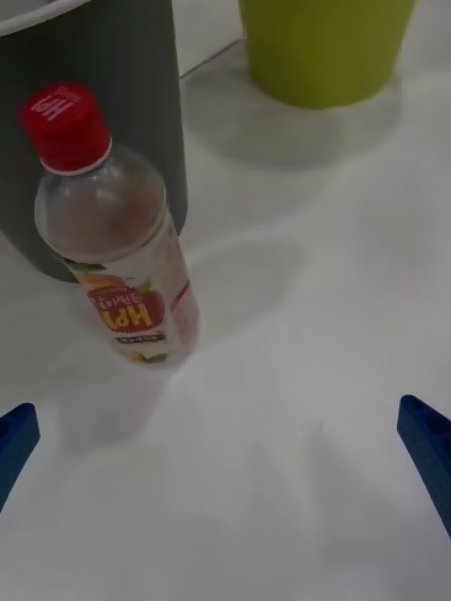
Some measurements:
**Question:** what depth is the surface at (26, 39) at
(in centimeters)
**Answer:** That's 20.0cm.

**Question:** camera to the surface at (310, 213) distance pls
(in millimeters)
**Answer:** I'd say 416mm.

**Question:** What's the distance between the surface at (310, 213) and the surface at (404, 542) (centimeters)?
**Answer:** That's roughly 25.4cm.

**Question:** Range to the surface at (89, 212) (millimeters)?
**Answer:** I'd estimate 218mm.

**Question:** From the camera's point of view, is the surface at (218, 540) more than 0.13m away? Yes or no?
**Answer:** Yes

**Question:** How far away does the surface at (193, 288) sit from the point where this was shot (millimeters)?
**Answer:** It's about 389mm away.

